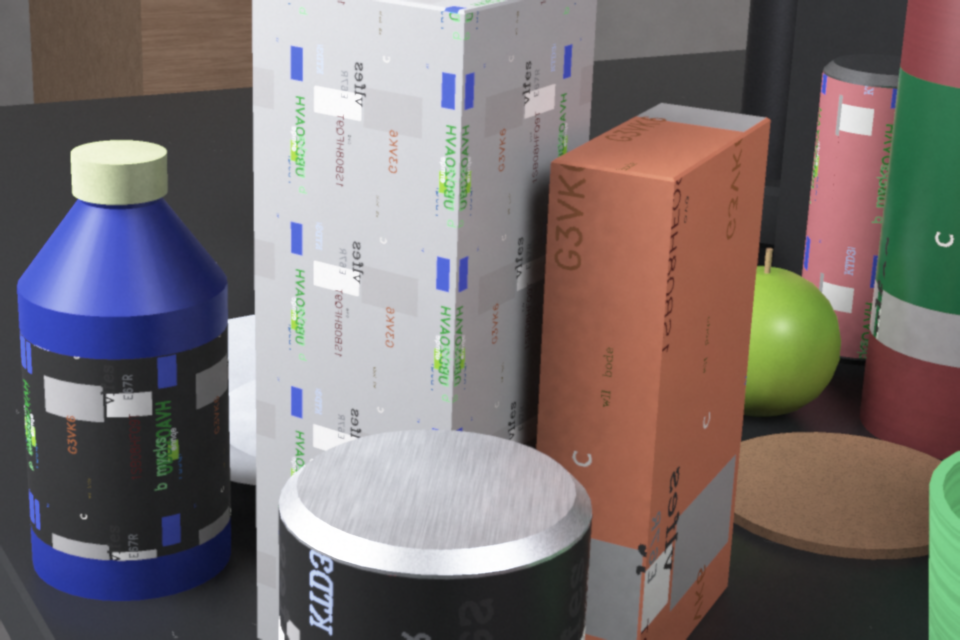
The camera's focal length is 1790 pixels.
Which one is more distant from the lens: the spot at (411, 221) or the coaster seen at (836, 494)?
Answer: The coaster seen at (836, 494).
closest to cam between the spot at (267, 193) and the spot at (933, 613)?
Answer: The spot at (933, 613).
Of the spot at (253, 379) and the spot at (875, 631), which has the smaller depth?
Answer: The spot at (875, 631).
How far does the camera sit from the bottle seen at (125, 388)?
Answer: ~56.2 cm.
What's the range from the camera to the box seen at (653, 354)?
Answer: ~50.1 cm.
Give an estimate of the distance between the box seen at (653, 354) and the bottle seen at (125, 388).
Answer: ~17.2 cm.
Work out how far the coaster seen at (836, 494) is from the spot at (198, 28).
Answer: ~136.3 cm.
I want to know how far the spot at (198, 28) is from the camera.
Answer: ~191.0 cm.
